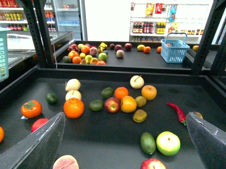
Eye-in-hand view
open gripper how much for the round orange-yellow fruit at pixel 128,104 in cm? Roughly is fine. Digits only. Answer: 8
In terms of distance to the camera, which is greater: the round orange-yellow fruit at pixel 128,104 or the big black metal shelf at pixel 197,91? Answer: big black metal shelf
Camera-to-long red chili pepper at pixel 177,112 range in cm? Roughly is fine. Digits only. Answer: 70
